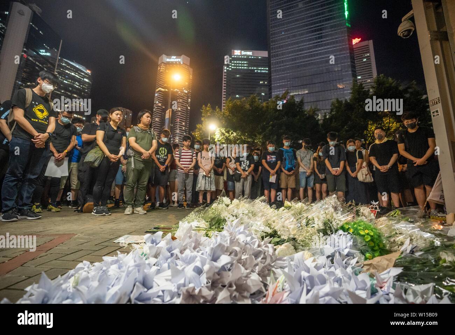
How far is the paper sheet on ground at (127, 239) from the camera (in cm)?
250.6
